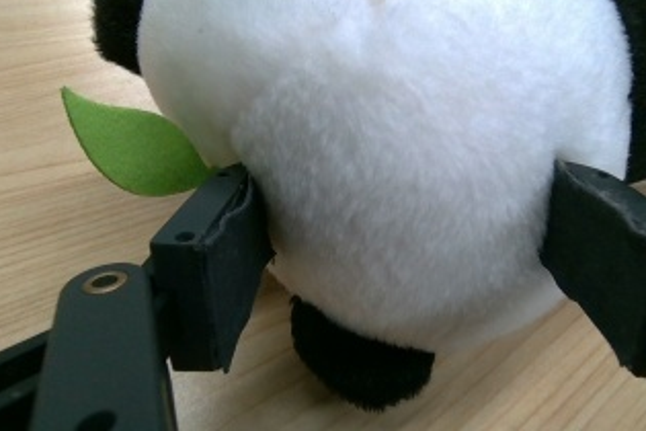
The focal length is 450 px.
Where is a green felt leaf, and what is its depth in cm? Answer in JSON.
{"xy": [138, 148], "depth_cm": 12.8}
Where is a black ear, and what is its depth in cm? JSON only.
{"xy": [374, 372], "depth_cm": 11.8}
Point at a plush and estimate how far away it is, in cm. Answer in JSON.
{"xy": [394, 68], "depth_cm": 9.4}
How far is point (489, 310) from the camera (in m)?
0.11
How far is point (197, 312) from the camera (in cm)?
7.0
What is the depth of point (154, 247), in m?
0.07
